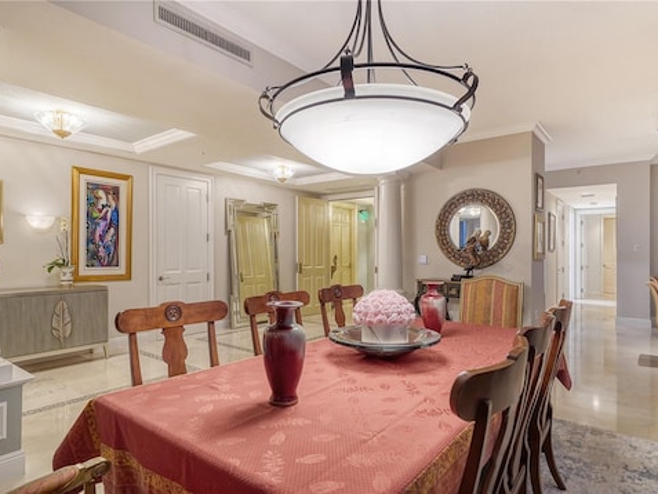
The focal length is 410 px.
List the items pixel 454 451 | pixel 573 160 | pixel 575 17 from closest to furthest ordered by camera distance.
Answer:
1. pixel 454 451
2. pixel 575 17
3. pixel 573 160

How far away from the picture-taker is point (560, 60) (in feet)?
9.63

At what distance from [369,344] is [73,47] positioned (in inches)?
82.7

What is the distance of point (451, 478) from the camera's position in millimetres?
1032

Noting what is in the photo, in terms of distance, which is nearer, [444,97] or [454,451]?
[454,451]

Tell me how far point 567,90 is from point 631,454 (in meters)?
2.75

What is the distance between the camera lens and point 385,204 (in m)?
5.07

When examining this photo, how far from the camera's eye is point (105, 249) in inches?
190

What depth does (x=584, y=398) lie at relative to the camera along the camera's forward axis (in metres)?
3.34

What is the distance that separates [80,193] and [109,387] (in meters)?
2.33

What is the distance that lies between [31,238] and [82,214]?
0.56m

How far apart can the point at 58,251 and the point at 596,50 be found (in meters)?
5.29

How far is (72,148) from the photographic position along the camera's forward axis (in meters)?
4.54

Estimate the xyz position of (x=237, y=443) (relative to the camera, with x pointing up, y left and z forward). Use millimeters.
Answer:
(-489, 228, 1004)

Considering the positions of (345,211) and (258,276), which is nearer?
(258,276)

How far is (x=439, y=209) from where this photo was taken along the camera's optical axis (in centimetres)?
490

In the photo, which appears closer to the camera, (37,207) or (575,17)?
(575,17)

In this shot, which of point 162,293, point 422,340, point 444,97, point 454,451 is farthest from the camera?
point 162,293

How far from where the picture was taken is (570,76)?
10.5 feet

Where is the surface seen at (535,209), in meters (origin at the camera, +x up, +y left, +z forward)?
(0.41, -2.21, 4.42)

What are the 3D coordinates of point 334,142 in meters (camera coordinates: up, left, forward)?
(0.40, -0.02, 1.56)

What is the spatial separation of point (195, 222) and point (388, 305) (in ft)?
15.1

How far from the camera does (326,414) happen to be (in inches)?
47.3
